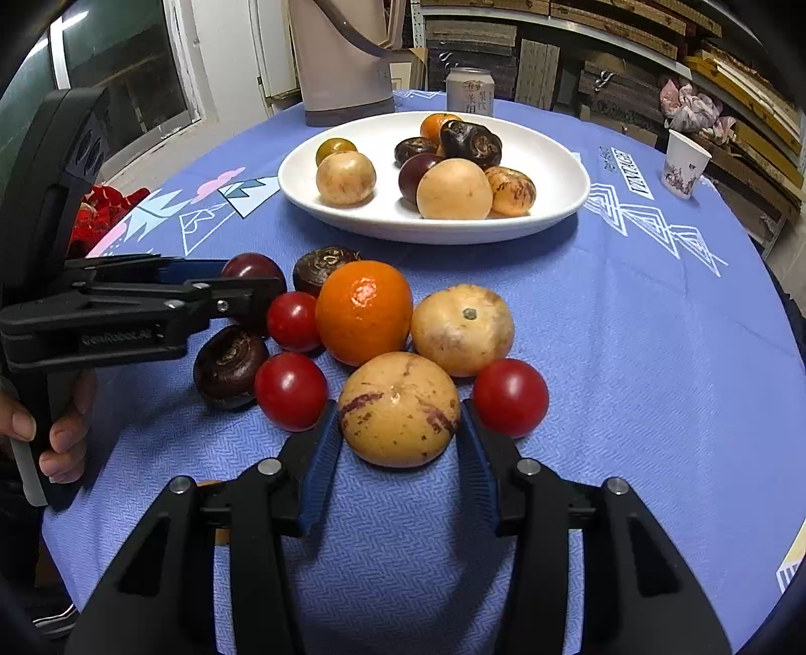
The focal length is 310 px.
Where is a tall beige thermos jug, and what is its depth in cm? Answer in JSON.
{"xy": [345, 80], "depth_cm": 34.4}
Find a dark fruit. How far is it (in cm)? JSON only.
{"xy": [227, 362], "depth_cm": 12.6}
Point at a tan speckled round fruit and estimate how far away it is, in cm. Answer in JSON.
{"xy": [398, 405], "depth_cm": 9.6}
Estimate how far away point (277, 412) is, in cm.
10.9
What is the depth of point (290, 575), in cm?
8.7
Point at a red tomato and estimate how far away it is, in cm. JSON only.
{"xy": [510, 394], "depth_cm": 10.3}
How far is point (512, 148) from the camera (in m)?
0.26
